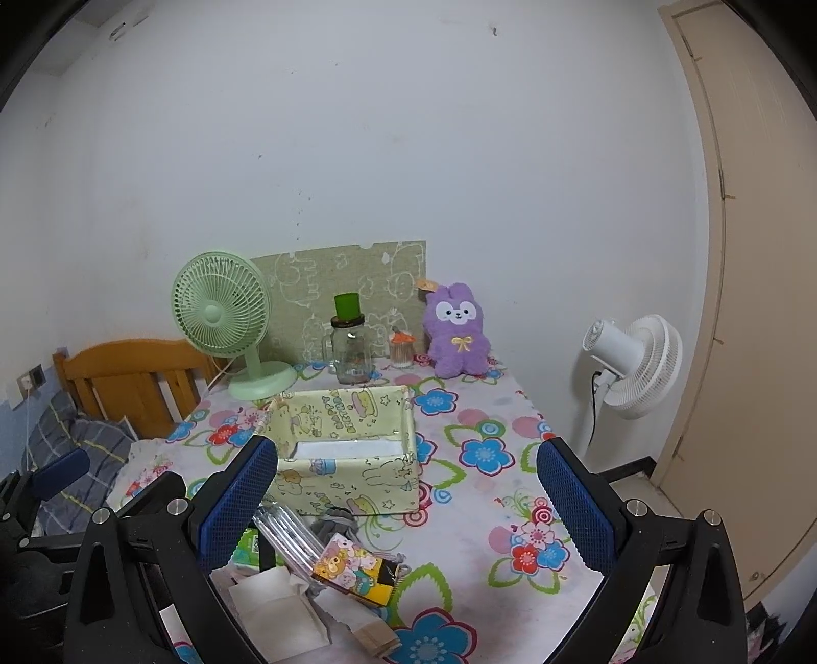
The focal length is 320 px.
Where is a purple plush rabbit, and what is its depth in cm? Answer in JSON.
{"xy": [452, 319], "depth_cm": 66.6}
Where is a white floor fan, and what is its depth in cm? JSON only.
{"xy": [639, 358], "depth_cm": 62.5}
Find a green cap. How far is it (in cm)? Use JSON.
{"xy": [347, 305], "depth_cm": 61.6}
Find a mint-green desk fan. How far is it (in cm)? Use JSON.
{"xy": [219, 296], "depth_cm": 49.0}
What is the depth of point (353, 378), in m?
0.661
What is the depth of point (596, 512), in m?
0.064
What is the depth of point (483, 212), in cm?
68.4
